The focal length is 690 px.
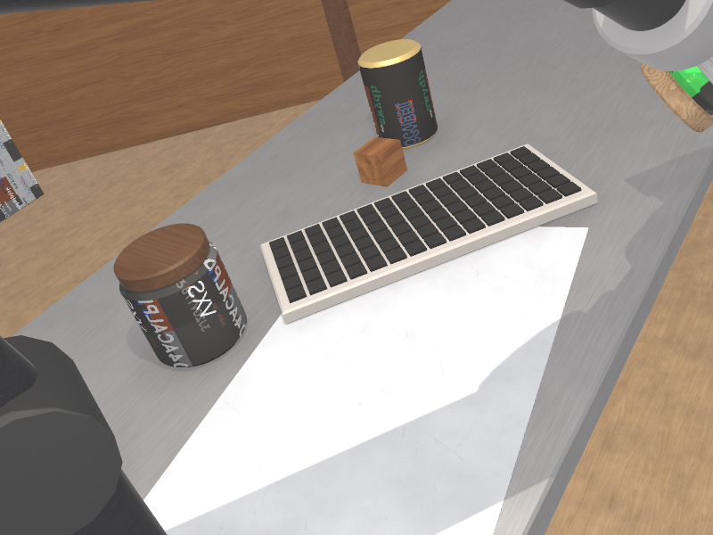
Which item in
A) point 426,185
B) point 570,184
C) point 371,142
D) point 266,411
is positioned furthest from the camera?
point 371,142

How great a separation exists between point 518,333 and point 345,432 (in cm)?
14.9

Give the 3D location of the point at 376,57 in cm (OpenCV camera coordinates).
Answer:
(2.3, -23.7, 78.2)

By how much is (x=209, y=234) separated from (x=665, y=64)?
52.1cm

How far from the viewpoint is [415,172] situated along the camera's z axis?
0.771 m

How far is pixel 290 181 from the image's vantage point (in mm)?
836

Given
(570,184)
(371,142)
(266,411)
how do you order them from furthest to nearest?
(371,142) > (570,184) > (266,411)

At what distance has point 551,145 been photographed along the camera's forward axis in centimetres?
74.0

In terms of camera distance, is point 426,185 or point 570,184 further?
point 426,185

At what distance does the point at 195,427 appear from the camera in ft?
1.733

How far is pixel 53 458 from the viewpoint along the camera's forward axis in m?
0.271

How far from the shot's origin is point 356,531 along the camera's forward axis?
416 mm

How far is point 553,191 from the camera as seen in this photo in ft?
2.079

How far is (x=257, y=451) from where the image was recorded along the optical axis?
49.0 cm

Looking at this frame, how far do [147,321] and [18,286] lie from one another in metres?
2.422

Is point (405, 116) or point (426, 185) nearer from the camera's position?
point (426, 185)

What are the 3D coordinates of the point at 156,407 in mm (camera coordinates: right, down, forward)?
(-162, 114, 559)

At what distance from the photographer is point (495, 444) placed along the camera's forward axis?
0.442 m

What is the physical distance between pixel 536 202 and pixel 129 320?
40.3 cm

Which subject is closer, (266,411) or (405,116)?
(266,411)

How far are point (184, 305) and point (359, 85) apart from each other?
60.0cm

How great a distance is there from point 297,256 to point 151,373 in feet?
0.556

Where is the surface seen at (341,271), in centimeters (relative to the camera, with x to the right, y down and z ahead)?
(-1.3, 0.4, 61.7)
